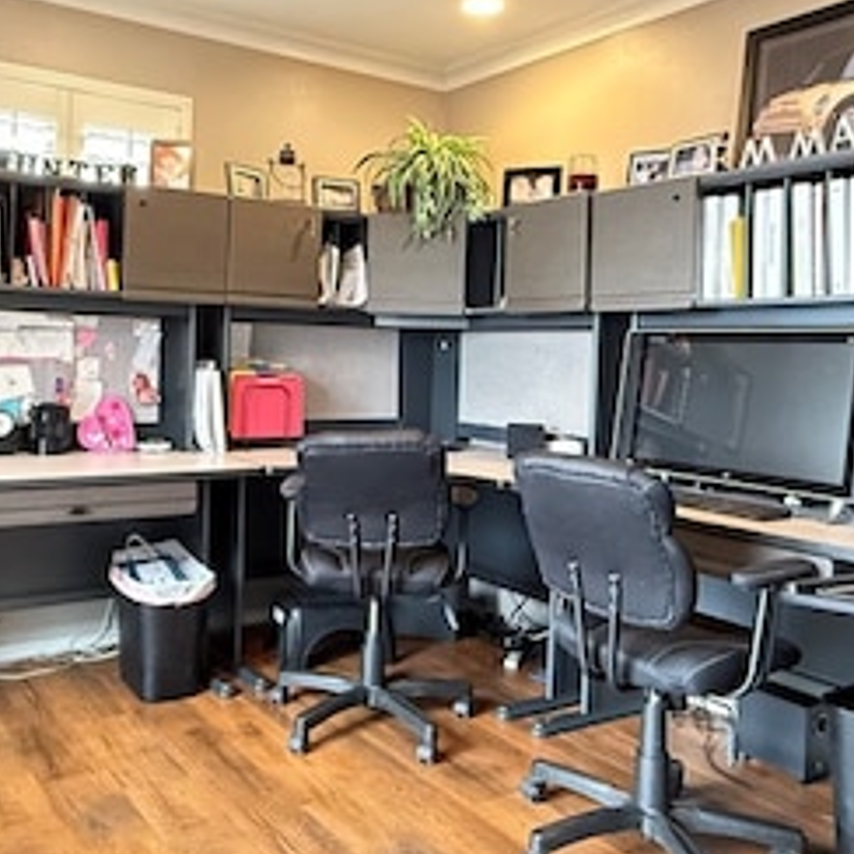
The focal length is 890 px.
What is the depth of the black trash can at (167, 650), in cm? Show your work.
Edges: (160, 605), (160, 703)
True span ≈ 32.5 cm
Span in pixels = 703 − 605 = 98 px
Distance from the camera = focal length × true span / span in pixels = 890 × 32.5 / 98 = 295.2 cm
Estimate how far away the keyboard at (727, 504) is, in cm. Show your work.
Edges: (677, 499), (792, 514)
True span ≈ 33.4 cm
Span in pixels = √((792 − 677)² + (514 − 499)²) = 116 px
Distance from the camera = focal length × true span / span in pixels = 890 × 33.4 / 116 = 256.3 cm
